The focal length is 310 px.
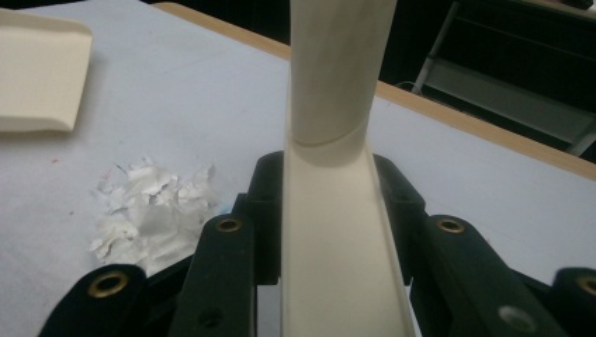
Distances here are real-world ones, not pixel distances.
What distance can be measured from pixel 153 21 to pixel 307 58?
50.3cm

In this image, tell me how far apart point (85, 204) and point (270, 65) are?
294 millimetres

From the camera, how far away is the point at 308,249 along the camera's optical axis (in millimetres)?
74

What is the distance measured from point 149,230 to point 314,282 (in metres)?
0.170

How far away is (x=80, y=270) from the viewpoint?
6.94 inches

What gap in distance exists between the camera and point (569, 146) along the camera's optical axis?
4.416ft

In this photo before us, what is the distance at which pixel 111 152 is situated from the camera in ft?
0.826

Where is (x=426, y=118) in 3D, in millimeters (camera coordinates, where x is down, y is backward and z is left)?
(-62, -378, -160)

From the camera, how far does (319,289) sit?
0.219ft

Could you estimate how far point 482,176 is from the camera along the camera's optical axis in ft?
1.006

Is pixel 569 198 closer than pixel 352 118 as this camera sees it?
No

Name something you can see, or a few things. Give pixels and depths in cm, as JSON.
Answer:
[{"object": "scraps", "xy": [151, 211], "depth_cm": 21.4}]

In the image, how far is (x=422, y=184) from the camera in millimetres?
283

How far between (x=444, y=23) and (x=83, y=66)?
57.95 inches

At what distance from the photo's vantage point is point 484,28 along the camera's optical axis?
4.275 feet

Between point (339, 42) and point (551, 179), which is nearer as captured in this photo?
point (339, 42)

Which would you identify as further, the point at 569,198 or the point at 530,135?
the point at 530,135

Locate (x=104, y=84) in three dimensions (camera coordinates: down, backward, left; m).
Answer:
(-0.089, -0.324, 0.206)
